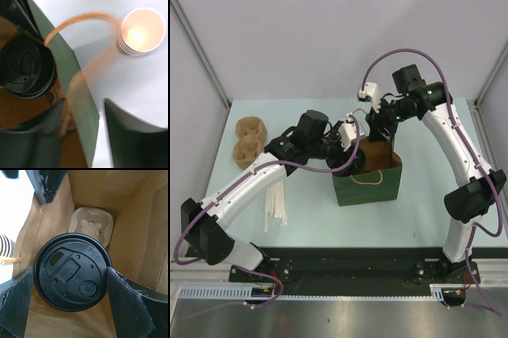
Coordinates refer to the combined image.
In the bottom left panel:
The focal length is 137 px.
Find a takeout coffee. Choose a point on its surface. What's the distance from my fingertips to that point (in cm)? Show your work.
Where the fingertips would meet: pixel (70, 270), depth: about 14.9 cm
Takeout coffee: pixel (71, 271), depth: about 14.3 cm
Forward = object depth - fingertip depth = 14.3 - 14.9 = -0.6 cm
Right of the fingertips: about 0.1 cm
Down from the fingertips: about 0.0 cm
Distance = sqrt(forward^2 + right^2 + down^2) = sqrt((-0.6)^2 + 0.1^2 + 0.0^2) = 0.6 cm
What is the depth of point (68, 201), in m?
0.269
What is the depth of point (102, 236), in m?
0.331
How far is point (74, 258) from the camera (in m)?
0.142
